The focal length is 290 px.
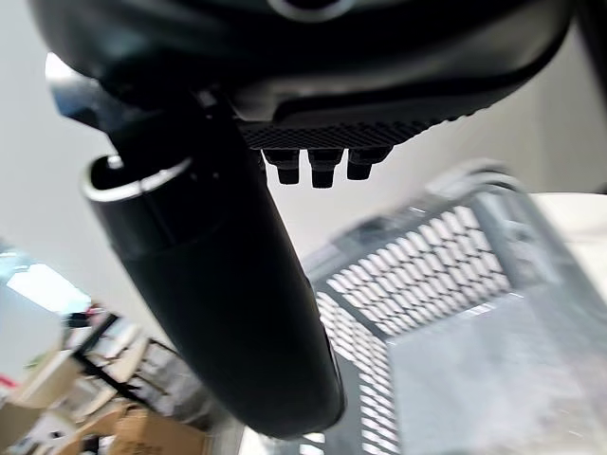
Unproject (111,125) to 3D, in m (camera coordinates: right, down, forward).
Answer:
(-0.034, -0.020, 0.051)

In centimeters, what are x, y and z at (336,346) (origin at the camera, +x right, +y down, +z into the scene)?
(4.4, 14.5, 37.7)

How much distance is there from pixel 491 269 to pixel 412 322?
0.133 m

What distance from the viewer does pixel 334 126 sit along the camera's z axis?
6.7cm

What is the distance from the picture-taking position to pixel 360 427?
334mm

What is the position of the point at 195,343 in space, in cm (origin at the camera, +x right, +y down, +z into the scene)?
(-2.3, 2.3, 6.2)

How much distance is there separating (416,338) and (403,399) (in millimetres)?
86

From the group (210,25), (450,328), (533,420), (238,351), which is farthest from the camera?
(450,328)

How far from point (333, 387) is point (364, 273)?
312 millimetres

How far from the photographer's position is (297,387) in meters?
0.073

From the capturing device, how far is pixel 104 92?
50 millimetres

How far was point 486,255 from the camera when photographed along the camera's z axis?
35.6 centimetres

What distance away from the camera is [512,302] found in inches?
14.86

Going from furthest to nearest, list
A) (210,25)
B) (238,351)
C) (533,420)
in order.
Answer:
(533,420), (238,351), (210,25)

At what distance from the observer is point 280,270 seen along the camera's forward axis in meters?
0.062

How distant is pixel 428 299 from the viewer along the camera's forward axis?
16.05 inches

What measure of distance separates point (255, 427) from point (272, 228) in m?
0.056

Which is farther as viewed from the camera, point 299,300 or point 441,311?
point 441,311

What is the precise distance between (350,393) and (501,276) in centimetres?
24.6

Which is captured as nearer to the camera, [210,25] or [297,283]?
[210,25]

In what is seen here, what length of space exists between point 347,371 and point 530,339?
0.735 feet

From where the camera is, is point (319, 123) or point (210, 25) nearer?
point (210, 25)

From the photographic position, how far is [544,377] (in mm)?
319
